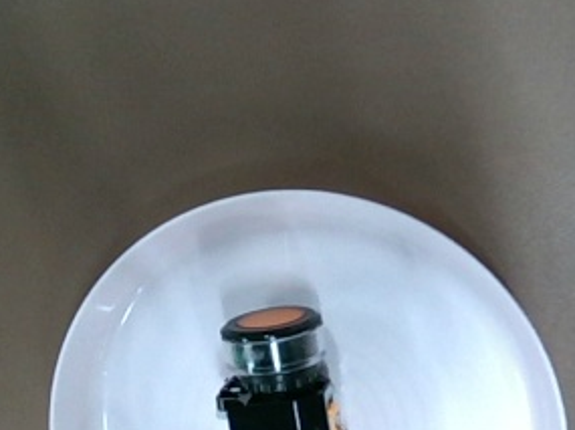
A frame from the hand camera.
Could you estimate how far the spot at (454, 321) is from the camera?
a. 16.6 cm b. 10.4 cm c. 26.6 cm d. 42.6 cm
c. 26.6 cm
From this vantage point, how far off is the spot at (495, 45)?
a. 56.3 cm b. 26.0 cm c. 38.2 cm
b. 26.0 cm
Tell me the distance between the camera and the spot at (210, 212).
a. 42.3 cm b. 27.0 cm c. 17.2 cm
b. 27.0 cm
Give the depth of the spot at (81, 198) relative to the camera.
a. 3.2 cm b. 29.6 cm c. 6.8 cm d. 14.2 cm
b. 29.6 cm
What's the 3D distance the spot at (81, 198) to the spot at (289, 317)?
a. 9.2 cm b. 17.8 cm c. 4.7 cm
a. 9.2 cm
How distant is the spot at (329, 5) from the spot at (285, 79) in centimeters?
2.9 cm.
